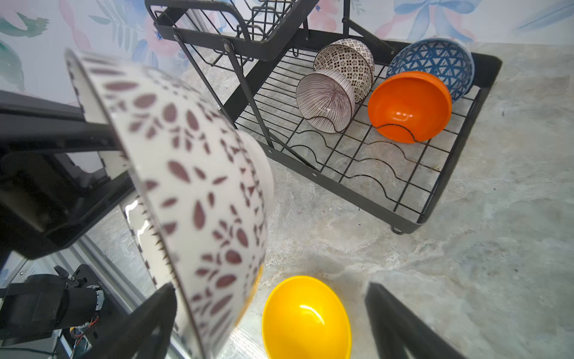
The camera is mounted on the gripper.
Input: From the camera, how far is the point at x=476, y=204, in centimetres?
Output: About 29 cm
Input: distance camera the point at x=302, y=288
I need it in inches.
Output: About 11 in
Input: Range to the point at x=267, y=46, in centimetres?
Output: About 18 cm
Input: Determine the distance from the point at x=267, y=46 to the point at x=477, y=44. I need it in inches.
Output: About 19 in
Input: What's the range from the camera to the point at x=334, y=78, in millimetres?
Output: About 313 mm
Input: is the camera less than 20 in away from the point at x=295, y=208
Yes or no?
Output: Yes
